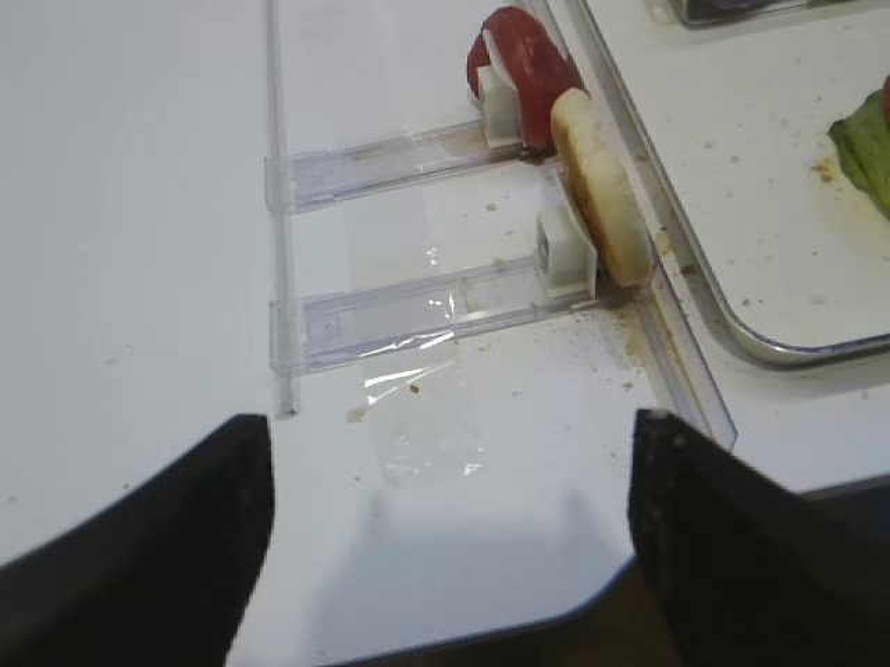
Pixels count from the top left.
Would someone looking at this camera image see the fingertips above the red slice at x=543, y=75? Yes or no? no
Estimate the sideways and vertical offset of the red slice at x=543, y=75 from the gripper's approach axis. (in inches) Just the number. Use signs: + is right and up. [1.9, 2.0]
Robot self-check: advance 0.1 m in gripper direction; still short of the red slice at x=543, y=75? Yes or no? yes
